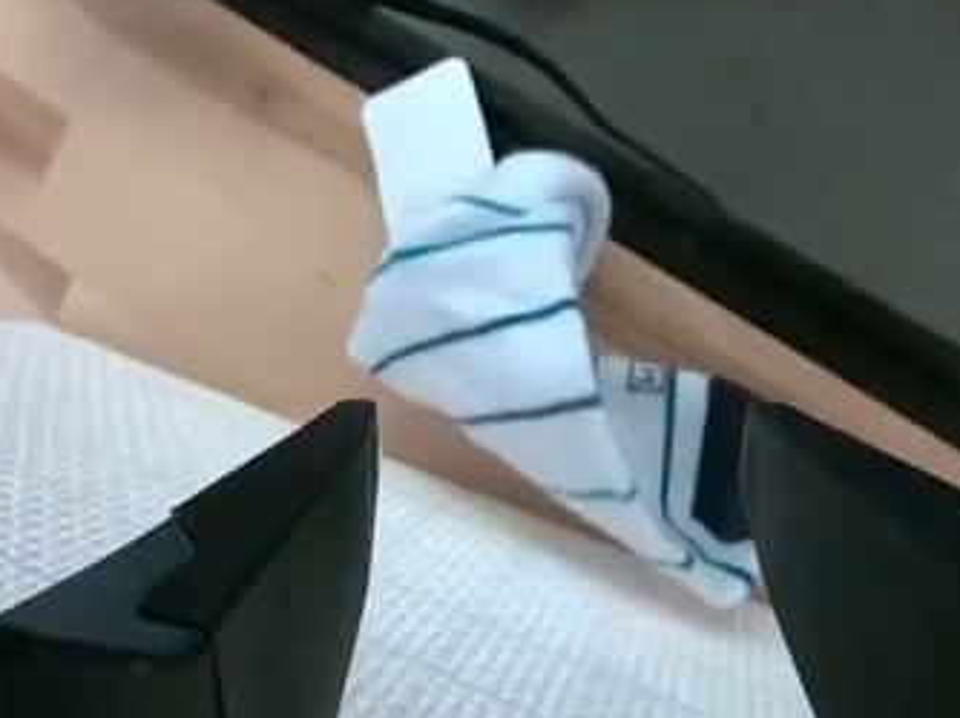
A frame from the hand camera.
The left/right gap between the gripper fingers and the striped sock at (490,305) measures 0.9 centimeters to the left.
Depth-wise, along the approach, the striped sock at (490,305) lies in front of the fingers by 7.3 centimeters.
